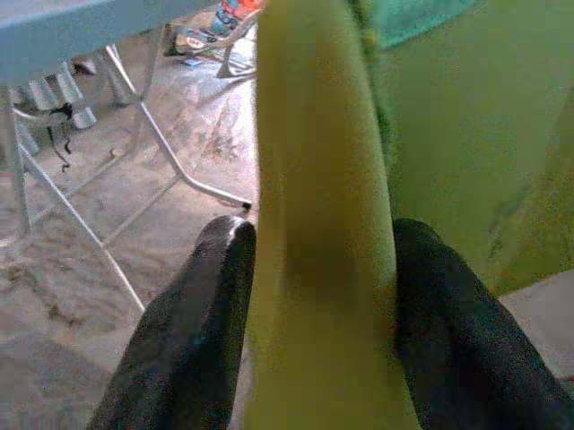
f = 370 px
At what distance from the camera does the green cloth at (318, 225) appear?
A. 164 mm
B. 72 mm
C. 109 mm
D. 248 mm
Answer: B
For pixel (228, 204) and pixel (91, 339), how much farther from the camera is the first?
A. 288 mm
B. 65 mm
C. 137 mm
Answer: A
depth from camera for pixel (141, 234)
A. 1037 mm
B. 534 mm
Answer: A
